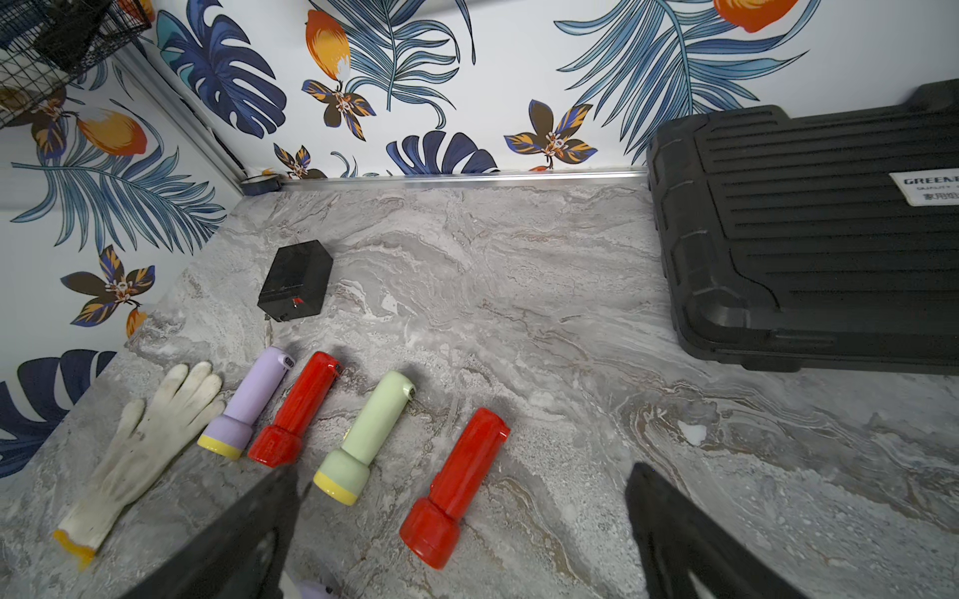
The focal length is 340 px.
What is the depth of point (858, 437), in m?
0.264
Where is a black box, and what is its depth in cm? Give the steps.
Position in the image: (297, 277)
Endpoints: (285, 320), (305, 242)
Size in the image = √((305 − 285)² + (320 − 242)²) = 81 px
True size ≈ 11.1 cm
Distance = focal length × true size / size in the image = 340 × 11.1 / 81 = 46.6 cm
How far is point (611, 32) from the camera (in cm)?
39.1
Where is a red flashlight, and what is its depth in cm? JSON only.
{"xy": [431, 527], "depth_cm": 27.0}
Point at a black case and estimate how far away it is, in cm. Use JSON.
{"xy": [810, 271], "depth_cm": 26.5}
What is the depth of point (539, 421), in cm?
33.0
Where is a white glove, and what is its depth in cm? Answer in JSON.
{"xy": [148, 444], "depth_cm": 42.7}
